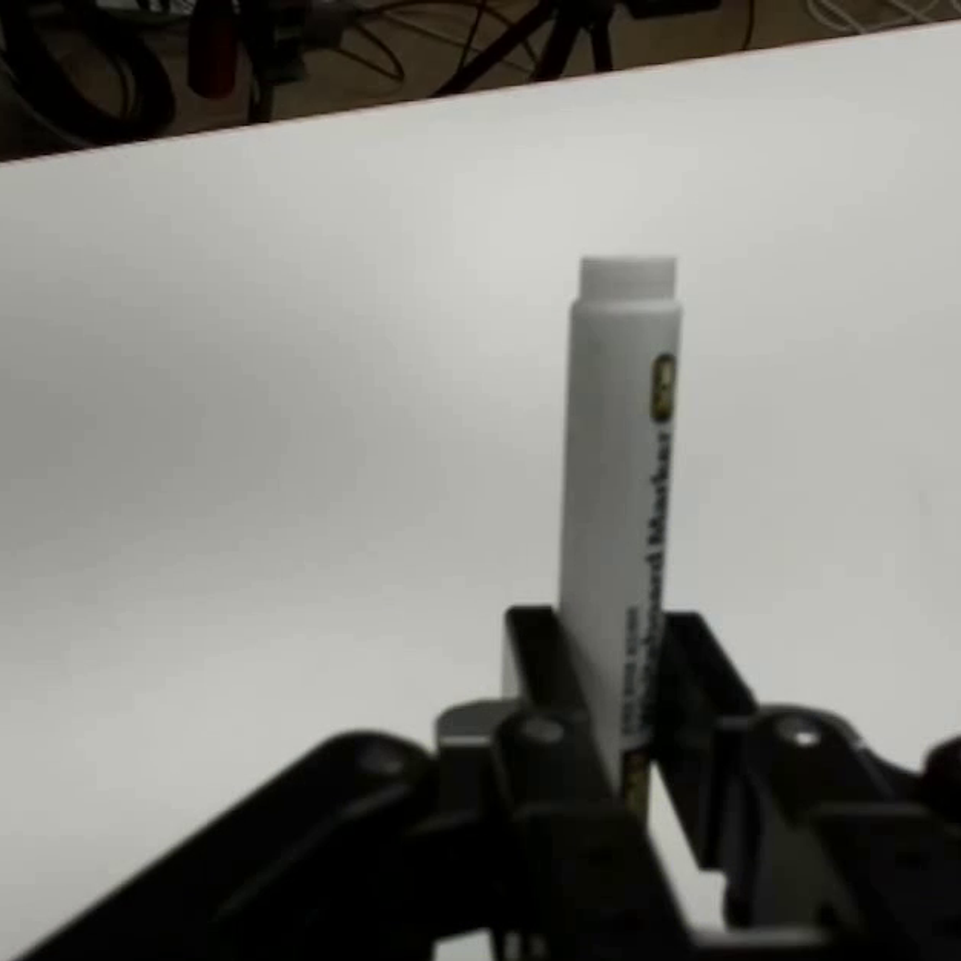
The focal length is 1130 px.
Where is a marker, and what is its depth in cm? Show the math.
Location: (625, 320)
Opposite edges: (562, 530), (664, 537)
Size in the image = √((664 − 562)² + (537 − 530)²) = 102 px
Actual size ≈ 1.4 cm
Distance from the camera = focal length × actual size / size in the image = 1130 × 1.4 / 102 = 15.5 cm
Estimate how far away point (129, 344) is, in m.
0.417
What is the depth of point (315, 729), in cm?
37.7
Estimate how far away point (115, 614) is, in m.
0.378
